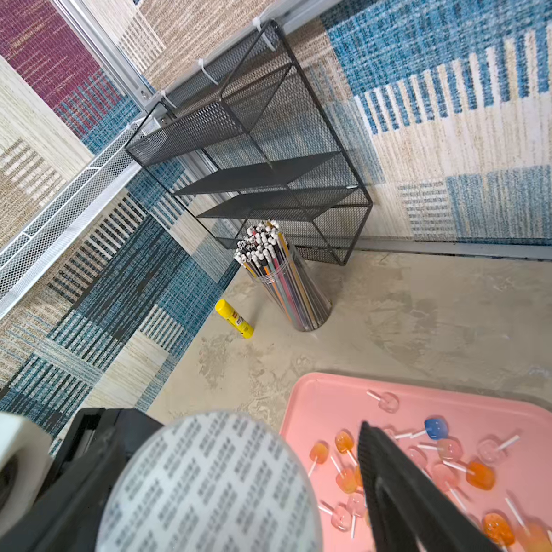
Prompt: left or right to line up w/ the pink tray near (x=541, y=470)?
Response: right

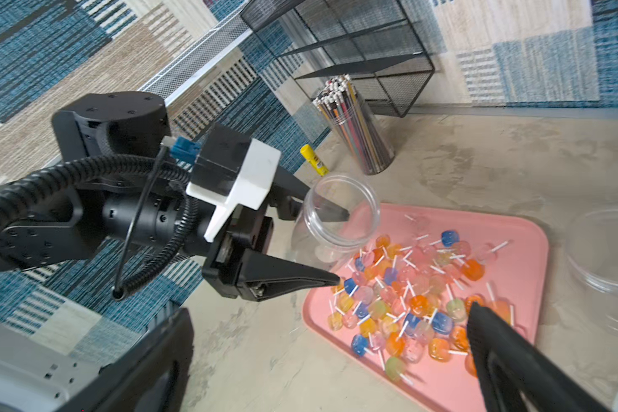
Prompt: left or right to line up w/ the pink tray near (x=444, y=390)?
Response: right

